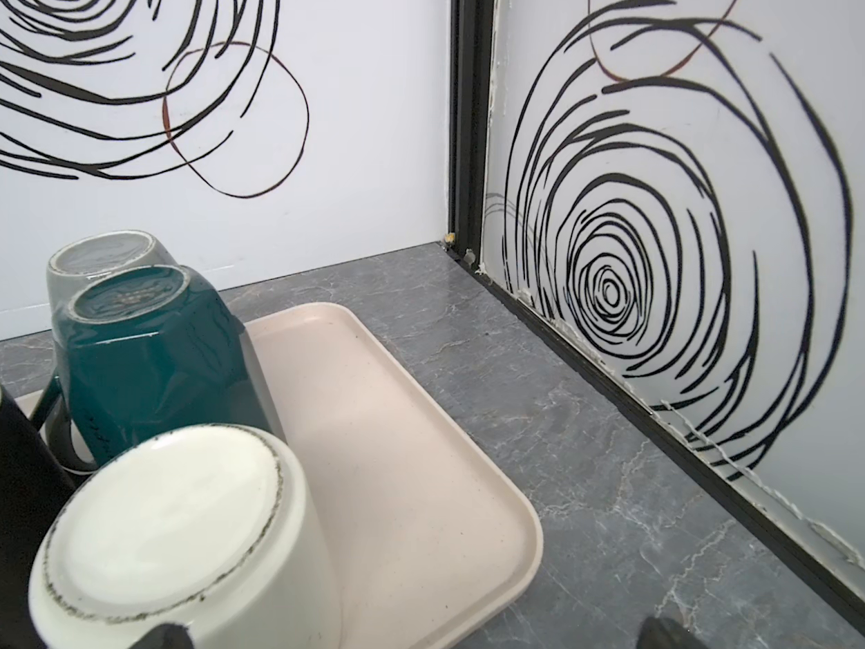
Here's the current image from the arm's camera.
If the fingertips moved straight toward the beige tray seen at [434, 534] and could travel 0.08 meters, would they reach it? Answer: No.
The white mug seen at [186, 538] stays where it is. Does the beige tray seen at [434, 534] need to be moved left or right to reach it? Answer: Left.
Someone wants to drag the beige tray seen at [434, 534] to the dark teal mug seen at [158, 368]. Do they drag it right or left in the picture? Answer: Left.
Hey, can you tell me whether the white mug seen at [186, 538] is closer to the camera or farther from it than the beige tray seen at [434, 534]? Answer: Closer.
